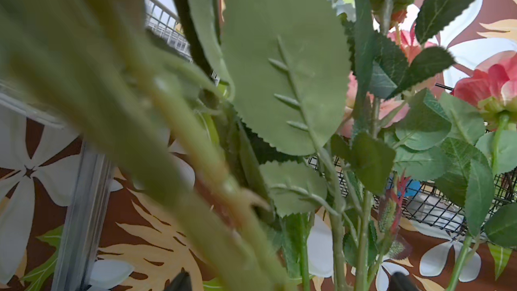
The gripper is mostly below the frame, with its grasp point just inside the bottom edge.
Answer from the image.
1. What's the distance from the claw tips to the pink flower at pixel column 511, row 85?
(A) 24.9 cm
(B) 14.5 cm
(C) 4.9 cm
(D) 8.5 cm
A
